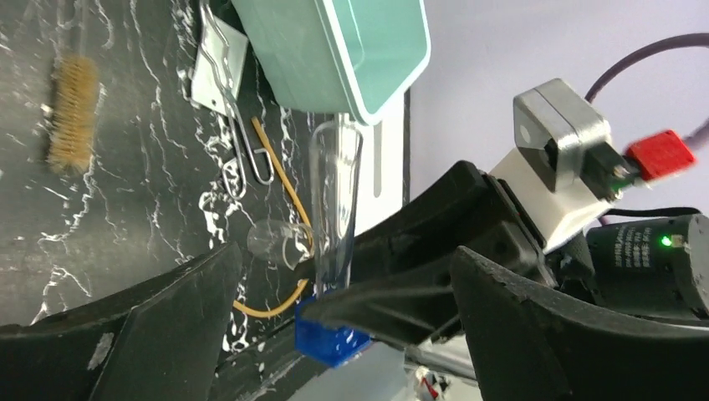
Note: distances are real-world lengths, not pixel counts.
### what is distance between pixel (277, 206) and pixel (658, 326)
18.3 in

### Distance between pixel (283, 342) and pixel (653, 199) please
26.4 in

### Compared with pixel (277, 206), is pixel (156, 34) closer to the camera? True or false?
True

### Estimate how far from the lens pixel (283, 342) is.
21.2 in

